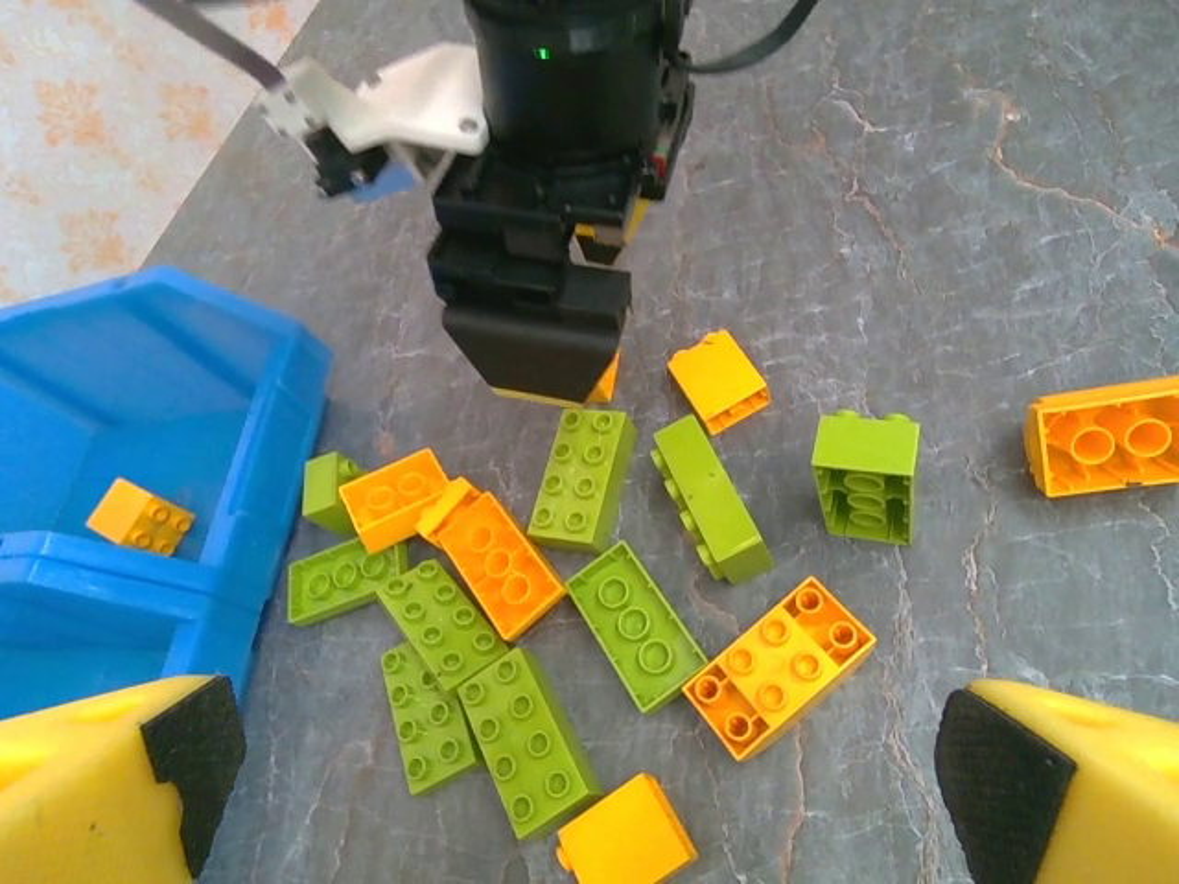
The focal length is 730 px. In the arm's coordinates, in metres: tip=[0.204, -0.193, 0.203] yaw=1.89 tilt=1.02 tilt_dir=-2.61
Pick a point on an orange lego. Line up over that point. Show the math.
Orange lego: pixel (776, 673)
Where the gripper would land: (784, 810)
Gap right in the image ≈ 0.006 m
Gap up in the image ≈ 0.042 m
Image right, in the arm's axes = (cos(yaw), sin(yaw)) = (cos(1.89), sin(1.89)) = (-0.314, 0.949)
Image up, in the arm's axes = (-sin(yaw), cos(yaw)) = (-0.949, -0.314)
Move = gap right · image right + gap up · image up = 0.006 · (-0.314, 0.949) + 0.042 · (-0.949, -0.314) = (-0.042, -0.007) m
Target = tip + move = (0.204, -0.193) + (-0.042, -0.007) = (0.162, -0.200) m
Length of the move = √((-0.042)² + (-0.007)²) = 0.043 m
Lined up before moving (within 0.02 m)? 0.043 ≥ 0.02, so no
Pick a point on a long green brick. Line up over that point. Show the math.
Long green brick: pixel (653, 652)
Where the gripper would land: (784, 810)
Gap right in the image ≈ -0.042 m
Gap up in the image ≈ 0.057 m
Image right, in the arm's axes = (cos(yaw), sin(yaw)) = (cos(1.89), sin(1.89)) = (-0.314, 0.949)
Image up, in the arm's axes = (-sin(yaw), cos(yaw)) = (-0.949, -0.314)
Move = gap right · image right + gap up · image up = -0.042 · (-0.314, 0.949) + 0.057 · (-0.949, -0.314) = (-0.041, -0.058) m
Target = tip + move = (0.204, -0.193) + (-0.041, -0.058) = (0.163, -0.251) m
Length of the move = √((-0.041)² + (-0.058)²) = 0.071 m
Lined up before moving (within 0.02 m)? 0.071 ≥ 0.02, so no
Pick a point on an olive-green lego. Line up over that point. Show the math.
Olive-green lego: pixel (538, 763)
Where the gripper would land: (784, 810)
Gap right in the image ≈ -0.086 m
Gap up in the image ≈ 0.018 m
Image right, in the arm's axes = (cos(yaw), sin(yaw)) = (cos(1.89), sin(1.89)) = (-0.314, 0.949)
Image up, in the arm's axes = (-sin(yaw), cos(yaw)) = (-0.949, -0.314)
Move = gap right · image right + gap up · image up = -0.086 · (-0.314, 0.949) + 0.018 · (-0.949, -0.314) = (0.010, -0.087) m
Target = tip + move = (0.204, -0.193) + (0.010, -0.087) = (0.214, -0.280) m
Length of the move = √(0.010² + (-0.087)²) = 0.088 m
Lined up before moving (within 0.02 m)? 0.088 ≥ 0.02, so no
